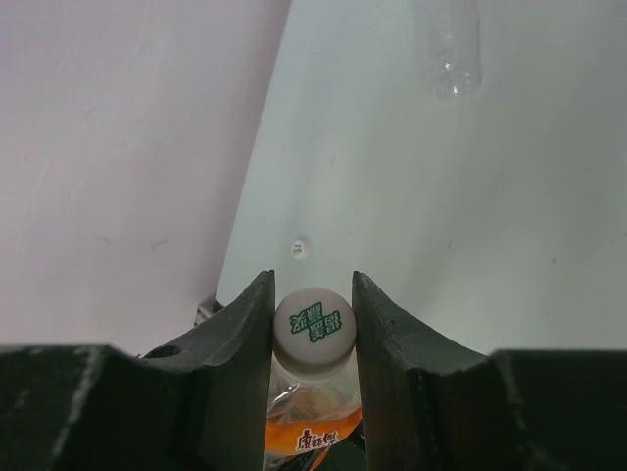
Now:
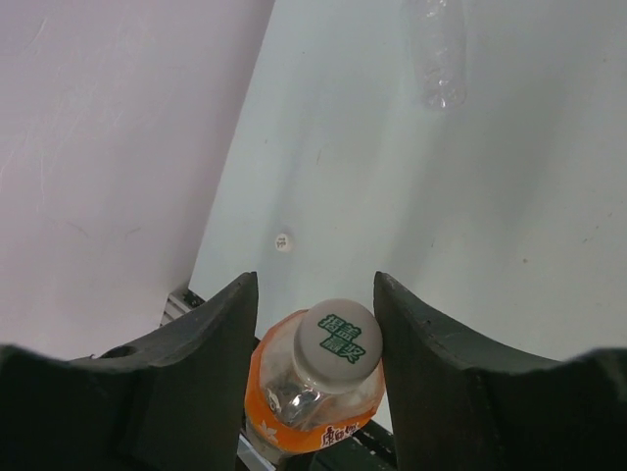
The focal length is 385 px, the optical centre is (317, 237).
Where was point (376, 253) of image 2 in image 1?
[390, 256]
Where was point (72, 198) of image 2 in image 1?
[99, 214]
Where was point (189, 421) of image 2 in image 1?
on the gripper
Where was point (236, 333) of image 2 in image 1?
on the gripper
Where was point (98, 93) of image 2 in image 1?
[119, 112]
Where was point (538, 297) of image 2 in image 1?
[568, 300]
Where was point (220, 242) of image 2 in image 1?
[242, 252]
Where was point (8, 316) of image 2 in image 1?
[45, 328]
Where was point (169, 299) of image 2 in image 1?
[199, 310]
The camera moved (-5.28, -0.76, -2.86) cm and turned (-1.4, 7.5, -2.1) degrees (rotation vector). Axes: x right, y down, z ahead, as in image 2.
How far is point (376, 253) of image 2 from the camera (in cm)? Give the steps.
Match in image 1: (390, 256)
Lens distortion: small
Without the rotation = (390, 256) rotated by (1.4, -7.5, 2.1) degrees = (338, 248)
Disparity in x = 338 - 376 = -38 px
Pixels from centre = 338 - 317 = 21 px
Depth = (focal length * move right - pixels from centre * move ahead) / disparity = (385 * (-5.28) - 21 * (-2.86)) / (-38) = (-2032.8 - (-60.06)) / (-38) = -1972.74 / (-38) = 51.9 cm
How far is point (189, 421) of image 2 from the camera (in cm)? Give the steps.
Match in image 1: it moves with the camera, so can't triangulate
Depth ≈ 7.3 cm
